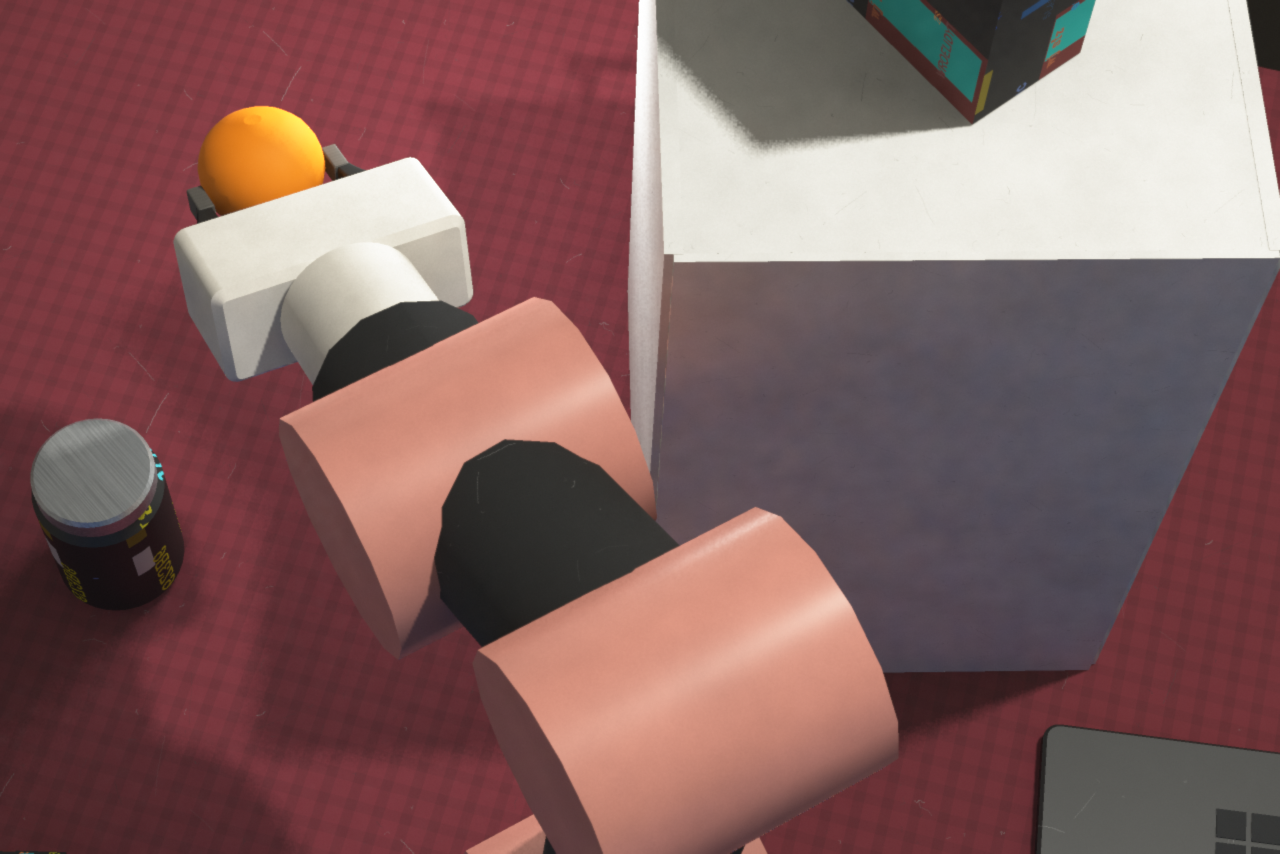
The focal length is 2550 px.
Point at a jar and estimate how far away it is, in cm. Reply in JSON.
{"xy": [107, 514], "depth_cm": 133.8}
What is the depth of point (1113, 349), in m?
1.109
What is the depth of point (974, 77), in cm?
104.9
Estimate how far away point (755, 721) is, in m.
0.882
